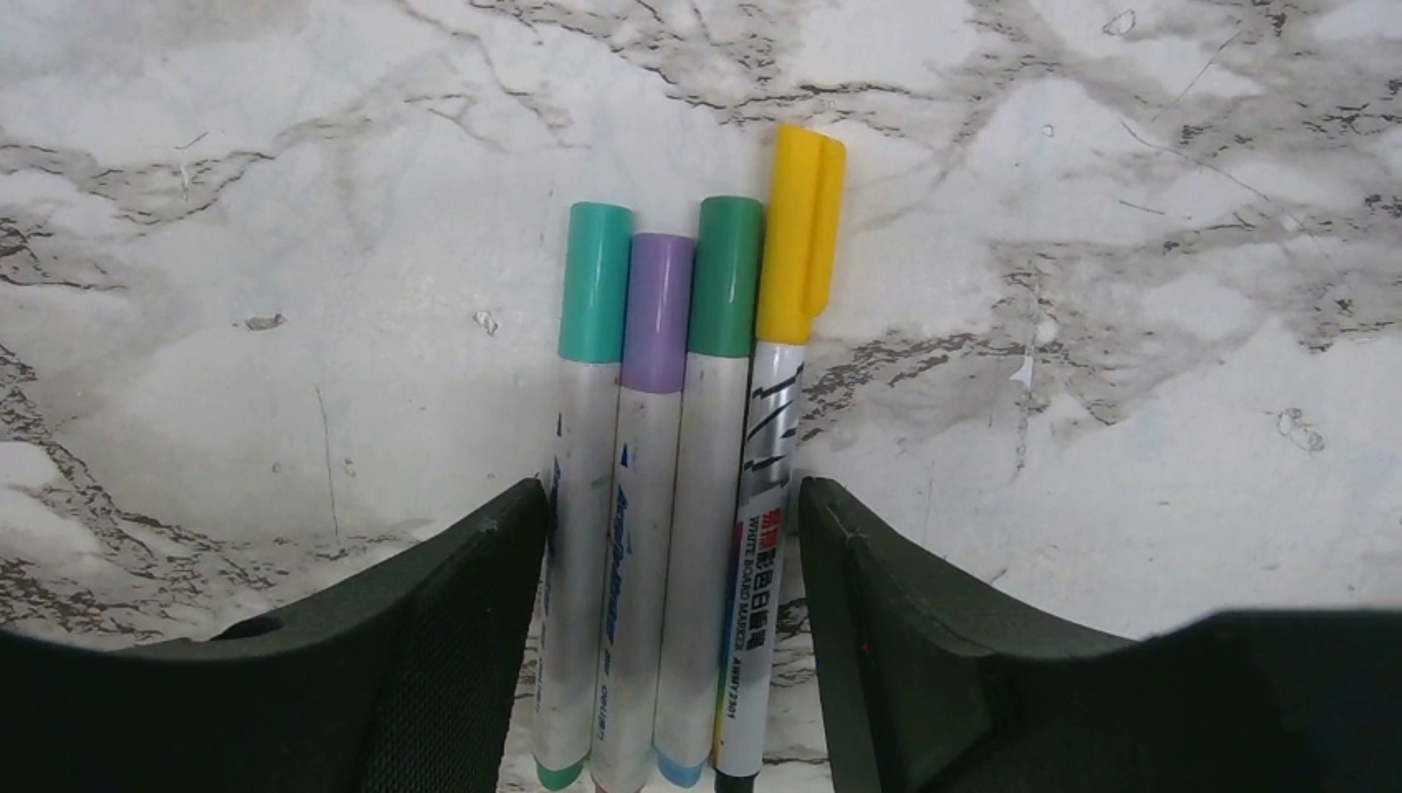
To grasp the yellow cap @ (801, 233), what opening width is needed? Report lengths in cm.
1.4 cm.
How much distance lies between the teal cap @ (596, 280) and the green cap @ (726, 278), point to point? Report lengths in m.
0.025 m.
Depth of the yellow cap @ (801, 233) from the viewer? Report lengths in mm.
134 mm.
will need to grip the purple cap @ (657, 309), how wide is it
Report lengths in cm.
1.2 cm.
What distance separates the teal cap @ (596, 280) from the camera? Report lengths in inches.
5.4 in.
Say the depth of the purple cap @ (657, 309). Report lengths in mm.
139 mm.
